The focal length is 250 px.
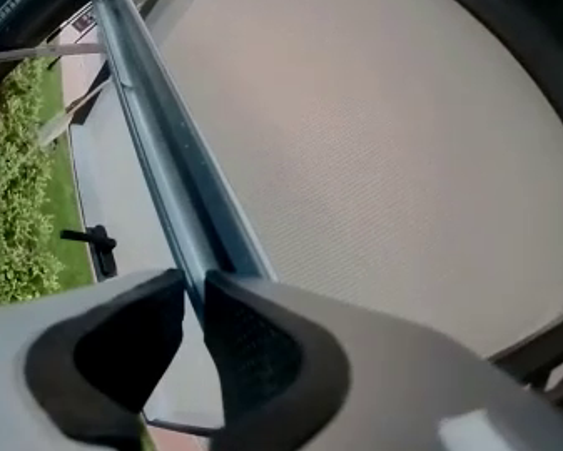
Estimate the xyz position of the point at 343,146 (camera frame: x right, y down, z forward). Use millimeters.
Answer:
(76, -89, 297)

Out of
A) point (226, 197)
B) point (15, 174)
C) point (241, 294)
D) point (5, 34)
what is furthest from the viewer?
point (15, 174)

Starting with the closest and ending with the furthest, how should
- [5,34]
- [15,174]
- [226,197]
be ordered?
1. [226,197]
2. [5,34]
3. [15,174]

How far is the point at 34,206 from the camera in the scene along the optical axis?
112.44 inches

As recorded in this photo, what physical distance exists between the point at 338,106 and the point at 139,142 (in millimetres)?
252

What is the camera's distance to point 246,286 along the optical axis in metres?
0.10

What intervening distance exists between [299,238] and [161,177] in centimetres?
23.5

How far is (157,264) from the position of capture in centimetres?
44.4

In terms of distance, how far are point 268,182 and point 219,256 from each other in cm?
23.0

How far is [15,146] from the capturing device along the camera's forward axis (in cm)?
250.6

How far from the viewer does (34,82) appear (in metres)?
2.81

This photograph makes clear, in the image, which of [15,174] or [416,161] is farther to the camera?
[15,174]

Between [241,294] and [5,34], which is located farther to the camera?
[5,34]

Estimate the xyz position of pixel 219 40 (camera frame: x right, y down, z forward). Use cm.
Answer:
(-8.6, -30.1, 33.3)

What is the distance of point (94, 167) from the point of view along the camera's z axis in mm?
511

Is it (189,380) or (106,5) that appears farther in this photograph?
(189,380)

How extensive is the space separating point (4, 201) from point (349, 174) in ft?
15.83

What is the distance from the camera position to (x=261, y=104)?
0.33 metres

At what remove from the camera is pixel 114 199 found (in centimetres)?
48.5

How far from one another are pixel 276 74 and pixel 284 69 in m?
0.01

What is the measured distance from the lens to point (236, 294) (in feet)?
0.32

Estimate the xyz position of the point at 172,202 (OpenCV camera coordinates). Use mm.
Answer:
(-52, -9, 116)

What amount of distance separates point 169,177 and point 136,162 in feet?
1.38
